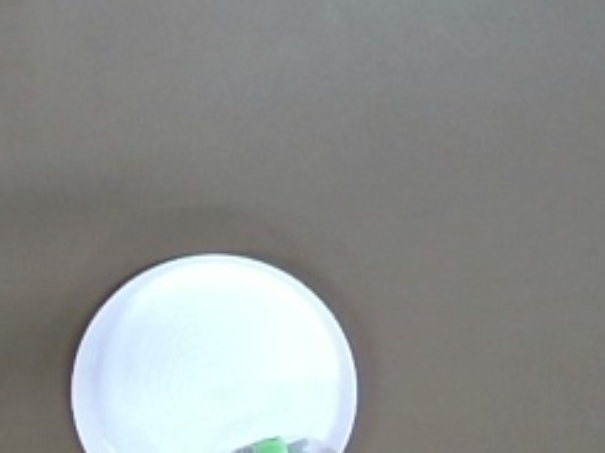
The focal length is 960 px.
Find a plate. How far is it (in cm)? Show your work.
Position in the image: (215, 353)
Edge pixels: (72, 391), (355, 391)
Apparent size = 355 - 72 = 283 px
Real size: about 18.4 cm
Depth = focal length * real size / apparent size = 960 * 18.4 / 283 = 62.4 cm
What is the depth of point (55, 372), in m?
0.631
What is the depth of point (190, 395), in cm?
62.6
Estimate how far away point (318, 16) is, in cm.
60.0
